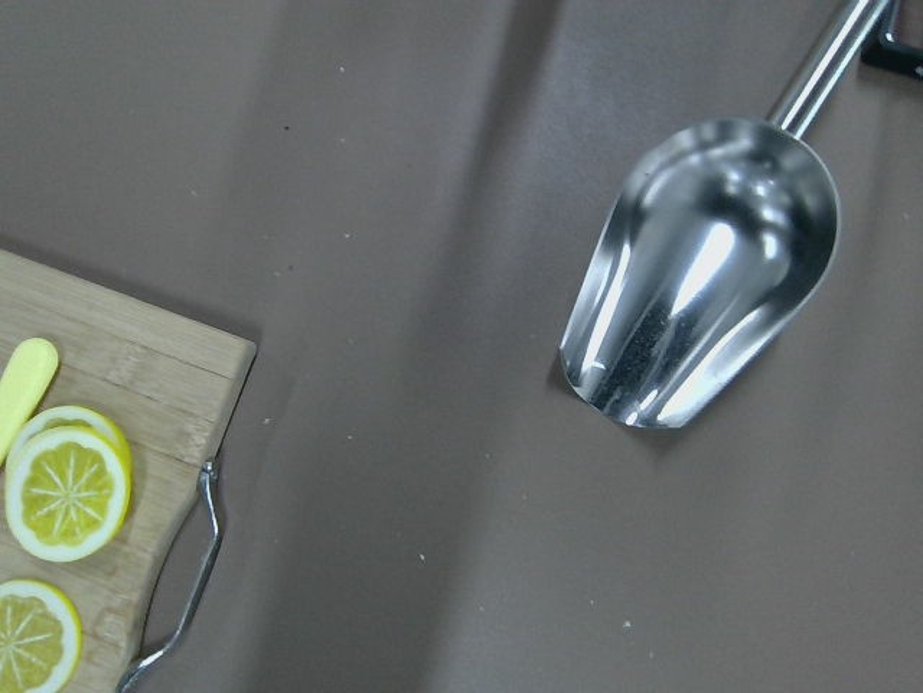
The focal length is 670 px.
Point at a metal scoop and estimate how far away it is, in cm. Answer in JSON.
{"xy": [716, 246], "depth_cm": 30.7}
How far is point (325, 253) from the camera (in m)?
0.348
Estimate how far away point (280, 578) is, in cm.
33.0
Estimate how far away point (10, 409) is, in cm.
32.0
